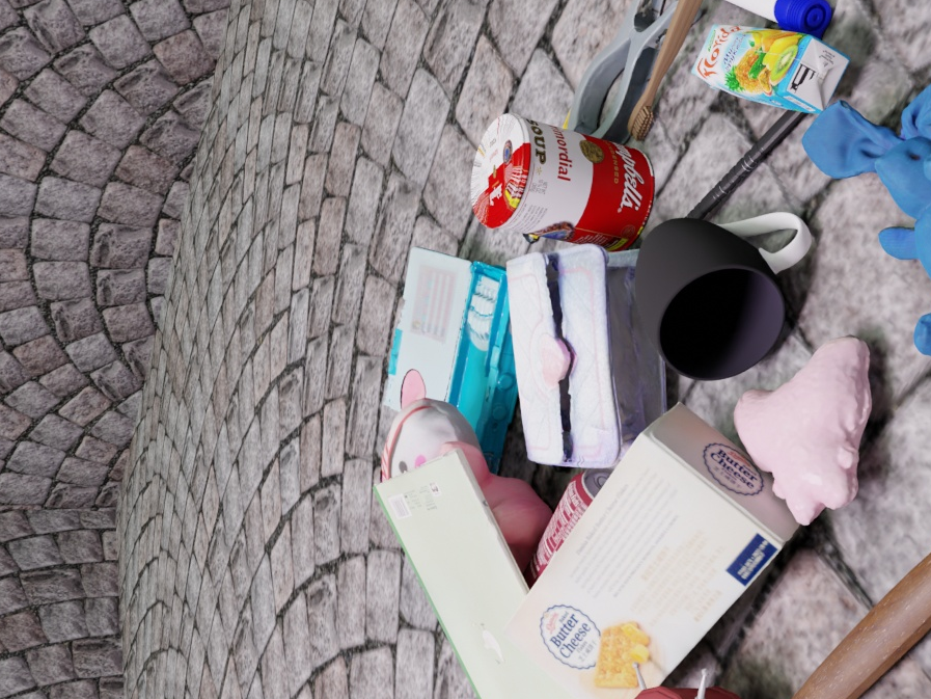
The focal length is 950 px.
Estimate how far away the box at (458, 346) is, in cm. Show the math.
Edge pixels: (412, 248), (497, 471)
True span ≈ 23.6 cm
Span in pixels = √((497 − 412)² + (471 − 248)²) = 239 px
Distance = focal length × true span ÷ span in pixels = 950 × 23.6 ÷ 239 = 93.8 cm
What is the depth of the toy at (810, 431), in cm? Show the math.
Edge pixels: (810, 357), (809, 524)
True span ≈ 9.4 cm
Span in pixels = √((810 − 809)² + (524 − 357)²) = 167 px
Distance = focal length × true span ÷ span in pixels = 950 × 9.4 ÷ 167 = 53.5 cm
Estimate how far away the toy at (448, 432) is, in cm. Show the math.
Edge pixels: (395, 420), (532, 558)
True span ≈ 16.7 cm
Span in pixels = √((532 − 395)² + (558 − 420)²) = 194 px
Distance = focal length × true span ÷ span in pixels = 950 × 16.7 ÷ 194 = 81.8 cm
